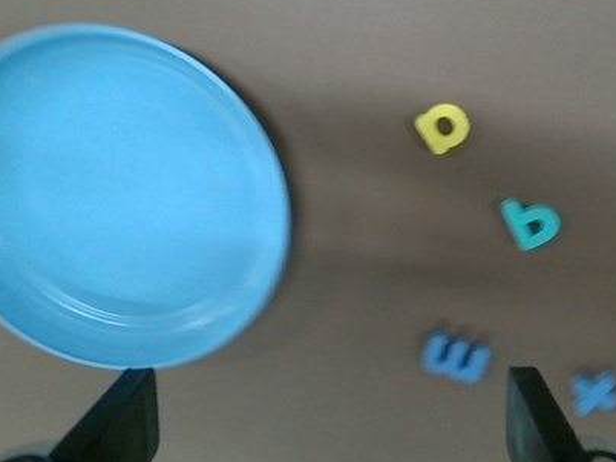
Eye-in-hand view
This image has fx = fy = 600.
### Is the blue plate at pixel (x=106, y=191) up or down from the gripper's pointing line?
up

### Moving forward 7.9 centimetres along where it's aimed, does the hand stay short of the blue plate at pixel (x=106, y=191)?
yes

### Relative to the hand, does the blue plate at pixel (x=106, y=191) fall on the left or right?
left

